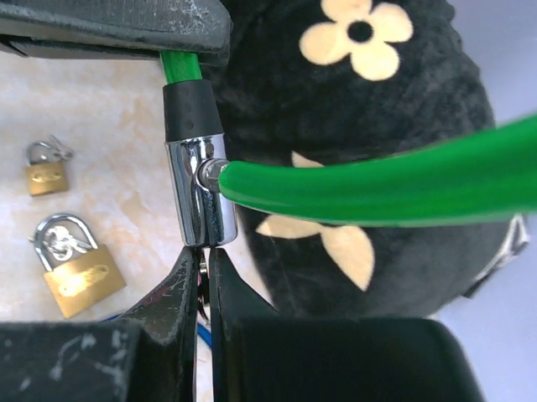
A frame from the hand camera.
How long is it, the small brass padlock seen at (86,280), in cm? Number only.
9.9
